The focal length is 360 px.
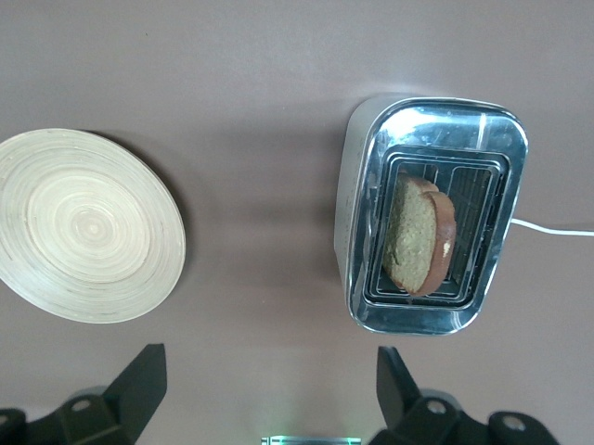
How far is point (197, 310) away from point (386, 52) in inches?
19.14

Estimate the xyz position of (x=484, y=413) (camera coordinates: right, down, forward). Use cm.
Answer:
(35.2, 36.0, 67.7)

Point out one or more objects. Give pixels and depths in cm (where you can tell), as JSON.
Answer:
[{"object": "plate", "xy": [86, 225], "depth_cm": 54.5}, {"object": "bread", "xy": [419, 235], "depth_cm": 32.6}, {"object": "toaster", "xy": [432, 213], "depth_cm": 30.7}, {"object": "white cord", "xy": [553, 231]}]

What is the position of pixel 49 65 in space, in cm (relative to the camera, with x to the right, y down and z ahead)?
(-33.2, -21.1, 47.3)

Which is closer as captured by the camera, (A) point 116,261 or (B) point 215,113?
(B) point 215,113

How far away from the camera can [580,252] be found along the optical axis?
1.835 ft

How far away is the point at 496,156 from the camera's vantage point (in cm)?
32.8

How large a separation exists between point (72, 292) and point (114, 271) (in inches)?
3.11

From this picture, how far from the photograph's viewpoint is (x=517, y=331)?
2.007 feet

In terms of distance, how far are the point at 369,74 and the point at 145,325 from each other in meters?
0.54

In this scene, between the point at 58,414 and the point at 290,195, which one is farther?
the point at 290,195

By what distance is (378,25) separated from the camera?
45.4 centimetres

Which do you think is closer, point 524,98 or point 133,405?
point 133,405

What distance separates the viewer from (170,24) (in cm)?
45.6

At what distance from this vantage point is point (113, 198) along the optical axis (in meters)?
0.53

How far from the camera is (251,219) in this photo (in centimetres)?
54.6

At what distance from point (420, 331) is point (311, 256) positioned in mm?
216

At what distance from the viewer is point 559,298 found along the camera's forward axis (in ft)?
1.93
